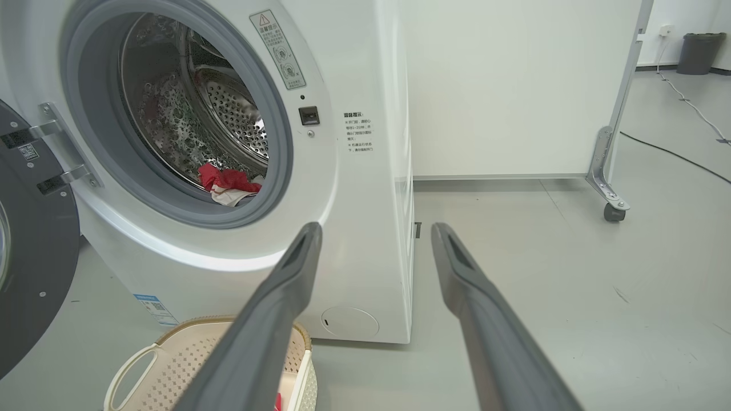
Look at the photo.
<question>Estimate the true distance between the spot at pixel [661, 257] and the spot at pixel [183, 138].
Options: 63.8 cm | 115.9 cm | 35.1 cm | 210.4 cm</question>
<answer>115.9 cm</answer>
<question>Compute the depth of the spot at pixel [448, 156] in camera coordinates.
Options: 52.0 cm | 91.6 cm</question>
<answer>91.6 cm</answer>
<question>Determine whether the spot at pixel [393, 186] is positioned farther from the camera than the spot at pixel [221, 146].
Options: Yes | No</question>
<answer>No</answer>
